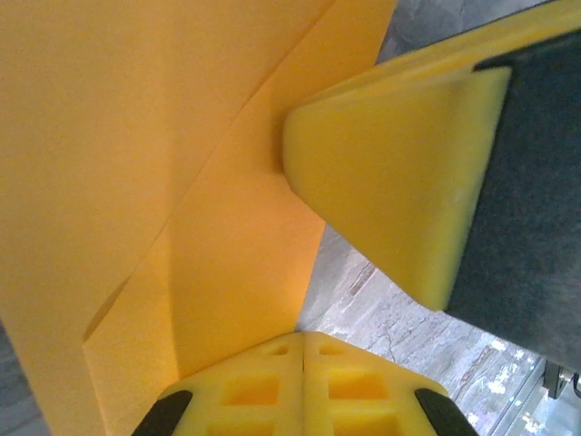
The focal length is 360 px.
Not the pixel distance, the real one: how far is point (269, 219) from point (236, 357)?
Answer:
3.1 centimetres
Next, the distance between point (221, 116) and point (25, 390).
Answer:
5.5 centimetres
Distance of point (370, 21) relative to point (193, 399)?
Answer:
8.4 centimetres
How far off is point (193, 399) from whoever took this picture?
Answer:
6.1 centimetres
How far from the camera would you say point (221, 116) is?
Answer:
6.4 centimetres
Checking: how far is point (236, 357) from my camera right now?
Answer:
7.6 centimetres
